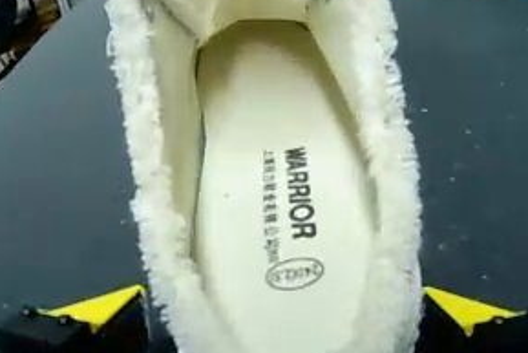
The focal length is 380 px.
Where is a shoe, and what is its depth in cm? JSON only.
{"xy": [271, 145], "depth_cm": 13.5}
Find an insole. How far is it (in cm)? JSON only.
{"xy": [282, 211], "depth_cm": 11.3}
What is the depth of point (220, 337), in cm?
7.7
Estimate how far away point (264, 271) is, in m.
0.095
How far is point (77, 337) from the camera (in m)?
0.062
